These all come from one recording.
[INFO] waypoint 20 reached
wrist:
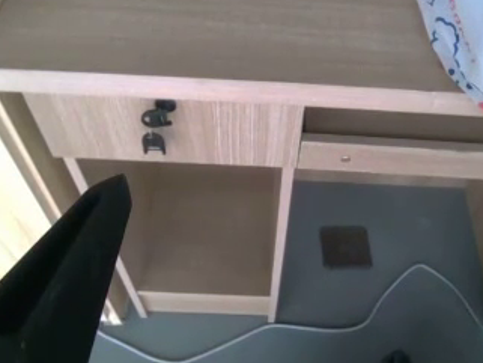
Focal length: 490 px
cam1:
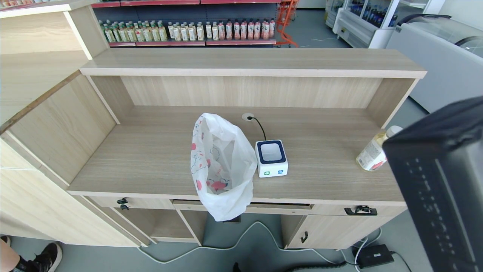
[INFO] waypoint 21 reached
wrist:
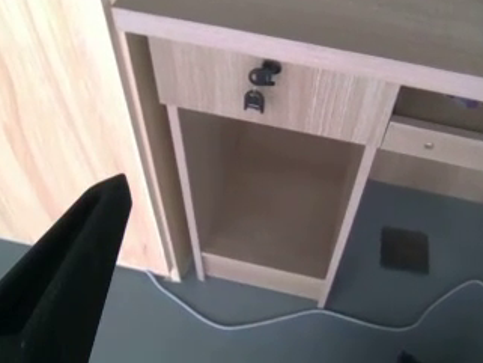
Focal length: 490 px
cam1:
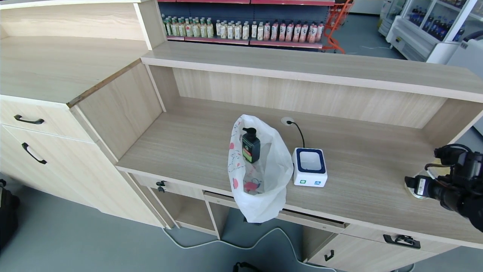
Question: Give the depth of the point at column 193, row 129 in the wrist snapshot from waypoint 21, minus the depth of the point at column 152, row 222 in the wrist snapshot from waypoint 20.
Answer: -26.3 cm.

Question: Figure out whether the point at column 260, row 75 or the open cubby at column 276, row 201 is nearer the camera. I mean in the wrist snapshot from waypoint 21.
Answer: The point at column 260, row 75.

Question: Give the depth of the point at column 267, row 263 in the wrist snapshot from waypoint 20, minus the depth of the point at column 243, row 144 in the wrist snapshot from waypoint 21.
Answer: -14.2 cm.

